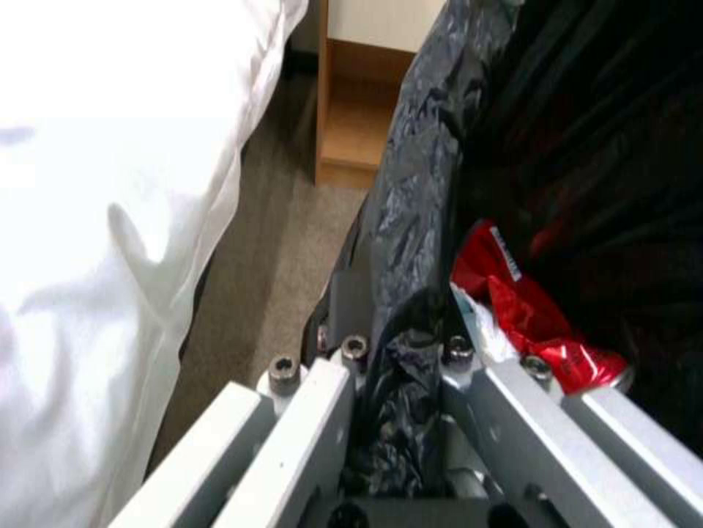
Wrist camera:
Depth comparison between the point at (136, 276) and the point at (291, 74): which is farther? The point at (291, 74).
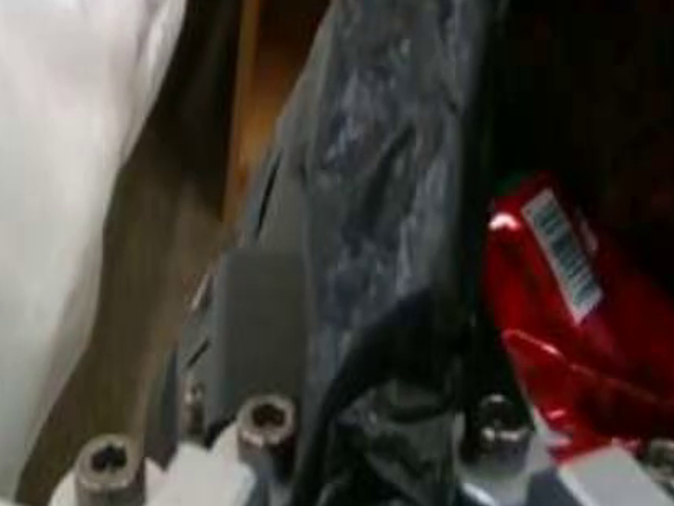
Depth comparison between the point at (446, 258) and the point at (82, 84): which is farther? The point at (82, 84).
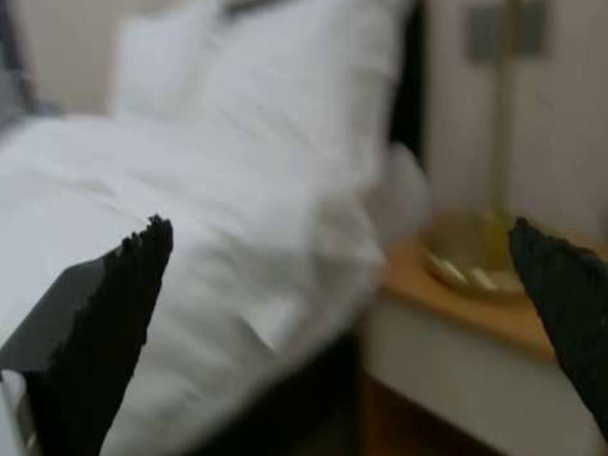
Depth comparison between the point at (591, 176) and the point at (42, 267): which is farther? The point at (591, 176).
